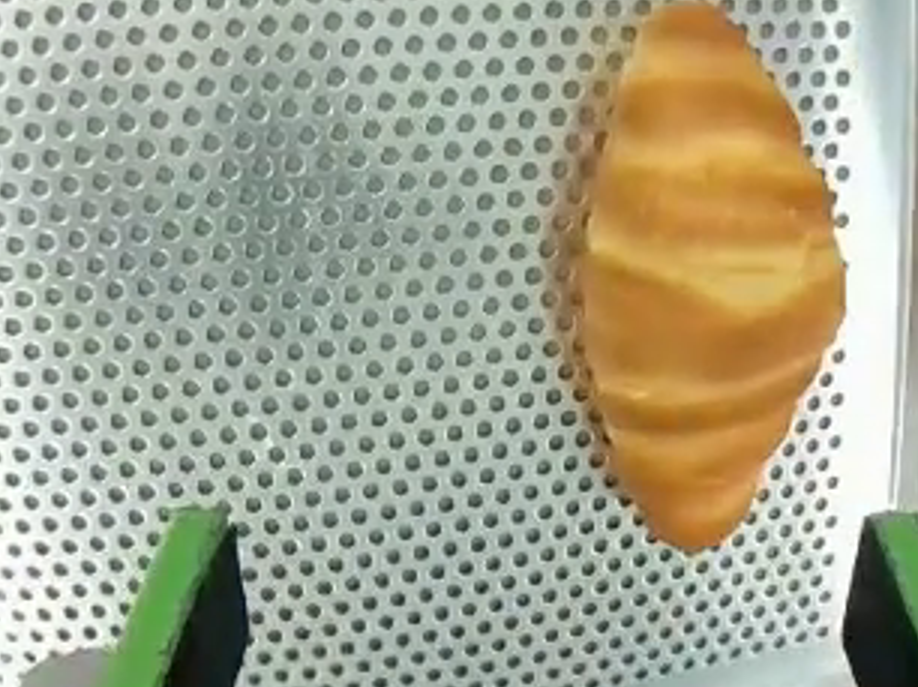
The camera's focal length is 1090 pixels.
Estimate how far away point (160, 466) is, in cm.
27.6
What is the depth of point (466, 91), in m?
0.274
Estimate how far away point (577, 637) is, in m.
0.315
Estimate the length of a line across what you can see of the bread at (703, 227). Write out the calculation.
True size ~ 14.5 cm
Edges: (703, 1), (703, 550)
Size in the image = 550 - 1 = 549 px
